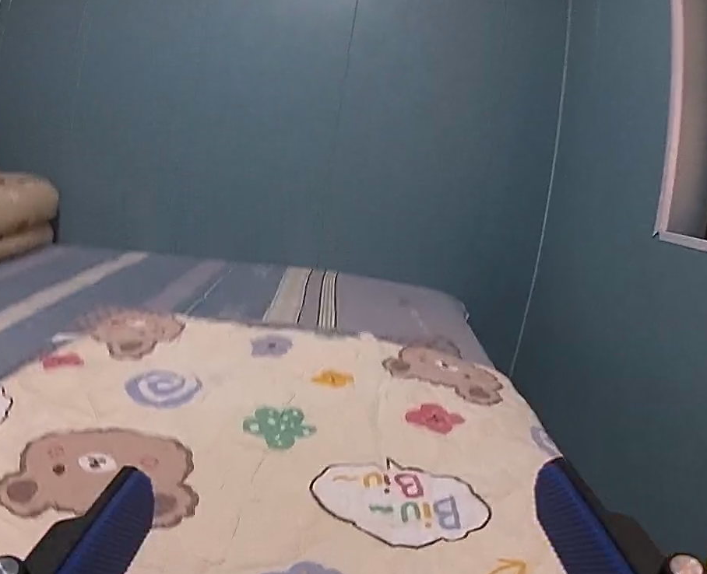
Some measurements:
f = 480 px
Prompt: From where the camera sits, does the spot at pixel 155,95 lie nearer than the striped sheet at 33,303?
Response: No.

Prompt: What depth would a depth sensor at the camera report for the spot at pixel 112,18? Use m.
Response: 1.69 metres.

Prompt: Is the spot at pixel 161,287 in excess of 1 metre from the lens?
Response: Yes.

